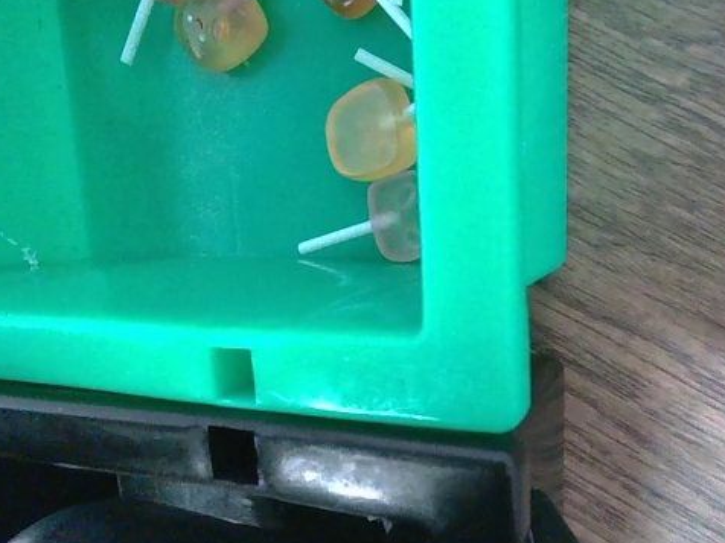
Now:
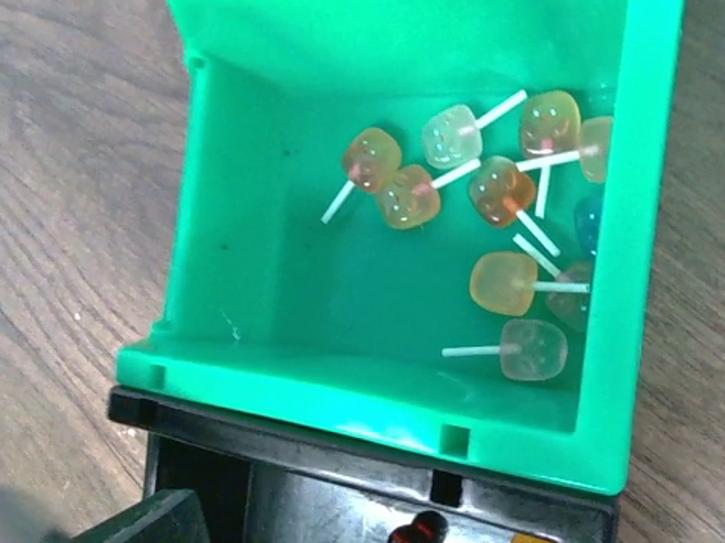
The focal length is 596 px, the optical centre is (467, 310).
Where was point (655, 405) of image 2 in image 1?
[580, 227]
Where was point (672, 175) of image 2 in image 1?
out of view
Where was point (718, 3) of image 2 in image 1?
out of view
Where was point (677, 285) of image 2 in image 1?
[583, 47]
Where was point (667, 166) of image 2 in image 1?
out of view
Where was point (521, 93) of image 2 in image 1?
out of view
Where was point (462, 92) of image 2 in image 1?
out of view
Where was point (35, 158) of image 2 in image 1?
out of view
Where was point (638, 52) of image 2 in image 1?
out of view
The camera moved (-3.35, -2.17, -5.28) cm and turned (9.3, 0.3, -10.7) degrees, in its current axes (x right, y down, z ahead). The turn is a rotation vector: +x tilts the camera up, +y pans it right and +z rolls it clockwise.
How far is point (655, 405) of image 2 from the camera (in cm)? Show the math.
In image 1: (580, 227)
Lens distortion: small
With the camera's turn undone = (580, 227) rotated by (-9.3, -0.3, 10.7) degrees = (580, 346)
Disparity in x = 580 - 655 = -75 px
Pixels from centre = 580 - 467 = 113 px
Depth = (focal length * move right - pixels from centre * move ahead) / disparity = (596 * (-3.35) - 113 * (-5.28)) / (-75) = (-1996.6 - (-596.64)) / (-75) = -1399.96 / (-75) = 18.7 cm
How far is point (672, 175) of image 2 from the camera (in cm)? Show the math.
In image 1: out of view, so can't triangulate
Depth by eye: about 18.8 cm
